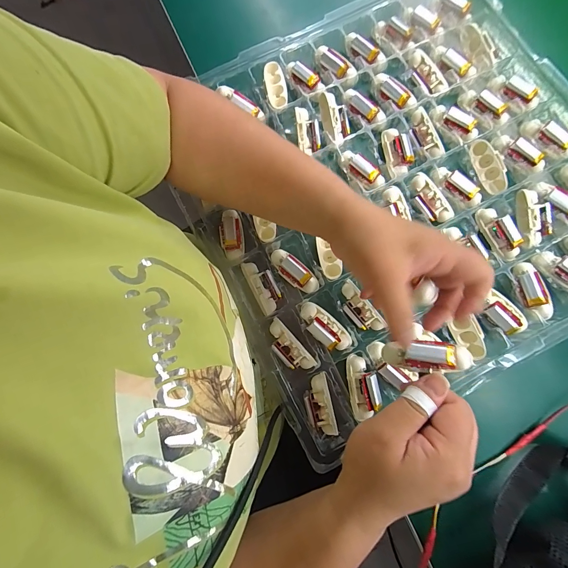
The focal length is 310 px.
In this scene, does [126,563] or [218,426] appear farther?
[218,426]

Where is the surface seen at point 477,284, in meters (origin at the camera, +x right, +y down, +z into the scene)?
(0.145, 0.000, 0.234)

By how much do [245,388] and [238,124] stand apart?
0.212 m

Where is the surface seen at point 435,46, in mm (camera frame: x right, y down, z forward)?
(188, -296, 389)

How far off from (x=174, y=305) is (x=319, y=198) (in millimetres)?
132

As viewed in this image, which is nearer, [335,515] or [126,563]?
[126,563]

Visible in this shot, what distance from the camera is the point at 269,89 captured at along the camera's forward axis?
15.11 inches

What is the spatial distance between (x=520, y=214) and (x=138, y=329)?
40.7cm

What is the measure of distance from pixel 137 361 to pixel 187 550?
113 millimetres

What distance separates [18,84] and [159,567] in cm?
26.5

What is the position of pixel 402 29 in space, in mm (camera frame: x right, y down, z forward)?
(148, -318, 391)

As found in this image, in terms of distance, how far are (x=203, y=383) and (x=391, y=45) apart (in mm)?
455

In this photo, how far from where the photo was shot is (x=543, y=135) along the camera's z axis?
36.8cm

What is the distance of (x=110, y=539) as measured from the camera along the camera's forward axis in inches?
6.52

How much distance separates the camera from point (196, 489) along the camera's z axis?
19.6 cm

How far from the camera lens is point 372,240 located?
22.1cm

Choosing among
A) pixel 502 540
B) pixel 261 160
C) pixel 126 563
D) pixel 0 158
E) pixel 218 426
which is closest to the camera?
pixel 0 158

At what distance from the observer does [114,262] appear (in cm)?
18.3

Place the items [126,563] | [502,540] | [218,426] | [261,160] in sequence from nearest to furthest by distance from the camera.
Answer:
[126,563]
[218,426]
[261,160]
[502,540]

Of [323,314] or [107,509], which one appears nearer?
[107,509]

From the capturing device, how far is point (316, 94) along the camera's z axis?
0.381 metres

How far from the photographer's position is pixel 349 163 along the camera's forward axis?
369 mm

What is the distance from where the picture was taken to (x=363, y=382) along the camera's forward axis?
1.030ft
